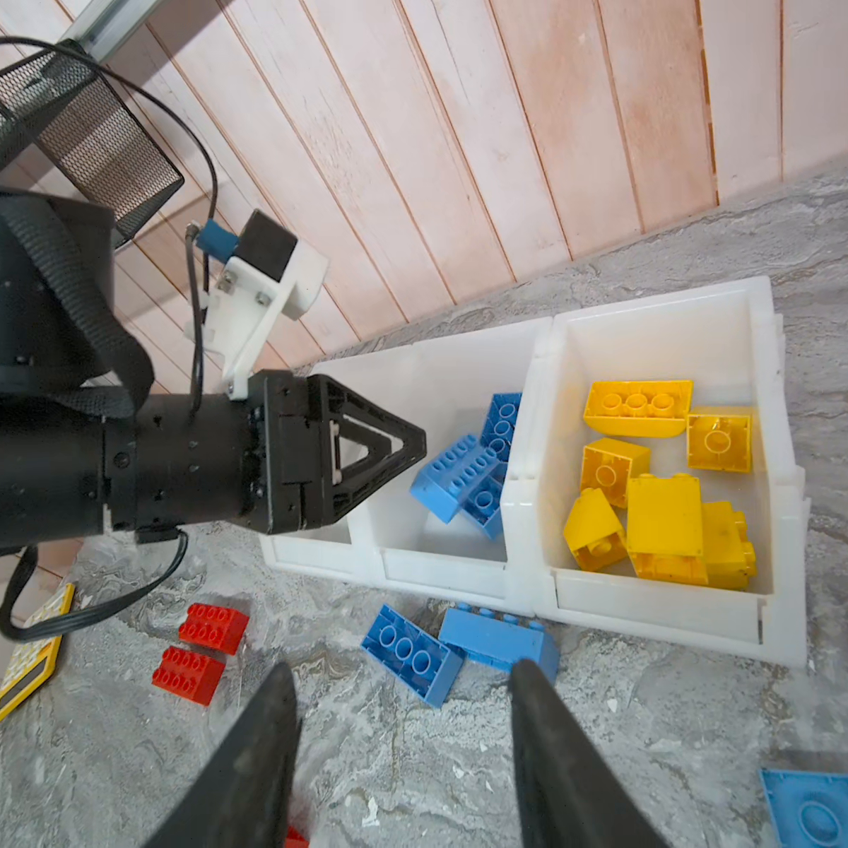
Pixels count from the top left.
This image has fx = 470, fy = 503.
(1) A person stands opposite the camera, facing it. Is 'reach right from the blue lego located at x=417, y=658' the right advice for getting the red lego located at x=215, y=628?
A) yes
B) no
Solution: A) yes
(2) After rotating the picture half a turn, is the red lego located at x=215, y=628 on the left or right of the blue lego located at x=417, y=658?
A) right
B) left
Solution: A) right
